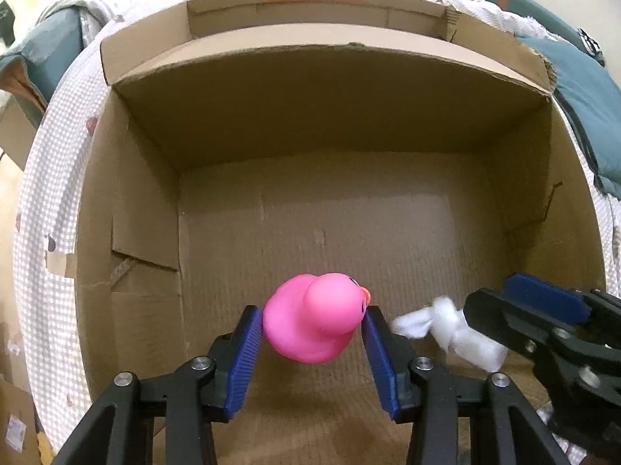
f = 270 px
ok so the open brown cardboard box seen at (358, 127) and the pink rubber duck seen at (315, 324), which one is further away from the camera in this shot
open brown cardboard box
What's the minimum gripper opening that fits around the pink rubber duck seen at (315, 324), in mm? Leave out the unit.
41
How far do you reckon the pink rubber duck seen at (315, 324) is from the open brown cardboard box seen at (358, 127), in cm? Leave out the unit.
13
